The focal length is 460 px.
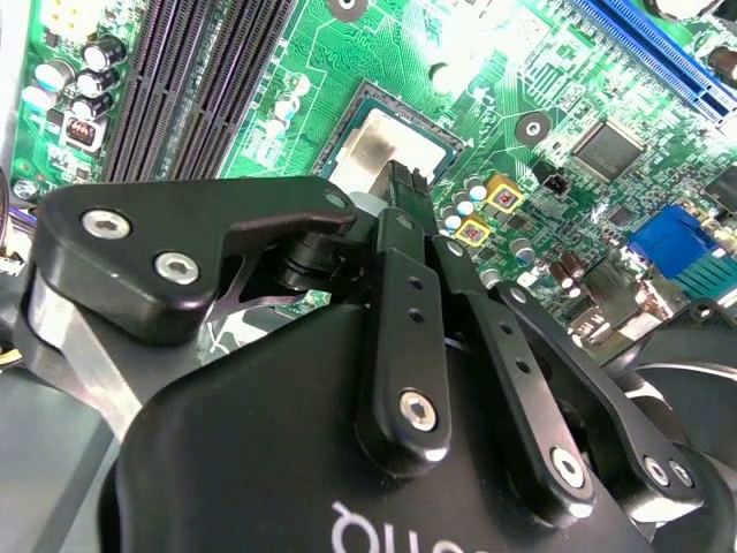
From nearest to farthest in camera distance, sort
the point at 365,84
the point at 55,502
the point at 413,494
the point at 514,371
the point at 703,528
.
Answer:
the point at 413,494, the point at 514,371, the point at 703,528, the point at 365,84, the point at 55,502

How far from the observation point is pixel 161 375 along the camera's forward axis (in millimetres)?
69

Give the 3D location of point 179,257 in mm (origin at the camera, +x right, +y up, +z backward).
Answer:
(-31, 3, -75)

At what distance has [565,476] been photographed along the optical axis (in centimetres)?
7.1

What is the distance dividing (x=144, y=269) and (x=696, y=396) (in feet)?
0.516

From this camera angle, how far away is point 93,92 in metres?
0.140

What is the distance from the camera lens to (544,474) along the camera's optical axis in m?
0.069

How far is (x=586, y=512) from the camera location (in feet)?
0.227

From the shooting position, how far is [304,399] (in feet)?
0.222

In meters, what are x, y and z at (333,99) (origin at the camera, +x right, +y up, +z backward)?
(-0.011, 0.059, -0.153)

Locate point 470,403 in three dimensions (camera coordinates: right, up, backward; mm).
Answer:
(19, -24, -84)

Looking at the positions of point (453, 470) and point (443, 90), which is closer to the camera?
point (453, 470)

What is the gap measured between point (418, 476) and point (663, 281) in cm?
16.6

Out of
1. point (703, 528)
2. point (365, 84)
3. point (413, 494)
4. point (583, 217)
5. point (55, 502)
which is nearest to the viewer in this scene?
point (413, 494)

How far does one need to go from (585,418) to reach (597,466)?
1.1cm

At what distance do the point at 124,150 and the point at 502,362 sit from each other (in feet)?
0.473

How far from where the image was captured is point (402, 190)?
150 millimetres

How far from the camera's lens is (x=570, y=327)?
21.4cm

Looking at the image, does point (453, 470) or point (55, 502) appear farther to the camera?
point (55, 502)

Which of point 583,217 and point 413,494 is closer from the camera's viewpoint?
point 413,494

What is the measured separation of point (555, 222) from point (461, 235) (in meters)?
0.040

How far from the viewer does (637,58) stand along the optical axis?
0.449ft

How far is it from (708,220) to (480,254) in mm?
90
